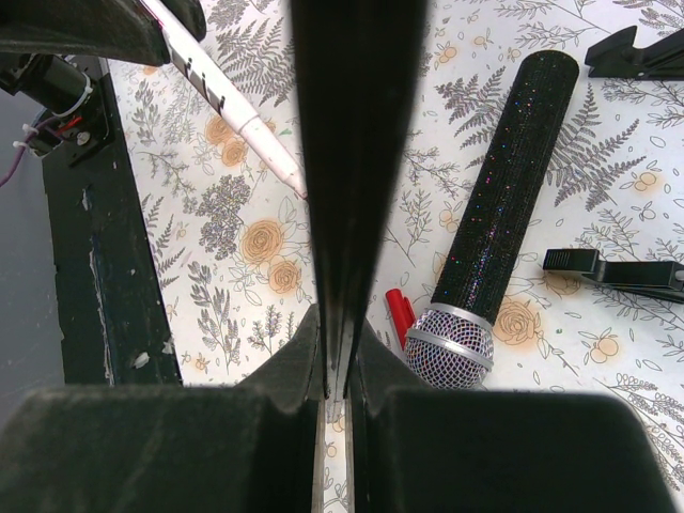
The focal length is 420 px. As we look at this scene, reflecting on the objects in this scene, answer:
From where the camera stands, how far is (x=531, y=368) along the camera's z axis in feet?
0.808

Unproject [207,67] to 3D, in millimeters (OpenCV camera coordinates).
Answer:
(-41, -59, 126)

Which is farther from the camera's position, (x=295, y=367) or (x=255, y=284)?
(x=255, y=284)

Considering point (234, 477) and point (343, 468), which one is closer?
point (234, 477)

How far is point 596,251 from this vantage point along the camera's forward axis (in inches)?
8.64

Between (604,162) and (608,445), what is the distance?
29.1 cm

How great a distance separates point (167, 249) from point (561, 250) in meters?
0.329

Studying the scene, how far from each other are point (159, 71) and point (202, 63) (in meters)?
0.447

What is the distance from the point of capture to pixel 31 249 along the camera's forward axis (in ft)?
1.571

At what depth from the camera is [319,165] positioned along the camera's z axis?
0.044 meters

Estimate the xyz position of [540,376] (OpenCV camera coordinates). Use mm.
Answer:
(115, 67, 243)

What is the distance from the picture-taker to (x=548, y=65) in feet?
0.874

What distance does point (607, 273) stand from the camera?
23.0cm

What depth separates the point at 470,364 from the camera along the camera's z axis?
221mm

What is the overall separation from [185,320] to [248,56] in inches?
11.20

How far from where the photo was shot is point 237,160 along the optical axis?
397 mm

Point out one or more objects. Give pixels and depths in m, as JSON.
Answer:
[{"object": "glittery black microphone", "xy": [497, 224], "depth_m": 0.244}, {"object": "red cap", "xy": [400, 317], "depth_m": 0.278}]

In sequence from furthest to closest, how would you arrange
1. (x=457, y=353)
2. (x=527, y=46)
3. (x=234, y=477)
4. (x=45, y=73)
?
(x=45, y=73)
(x=527, y=46)
(x=457, y=353)
(x=234, y=477)
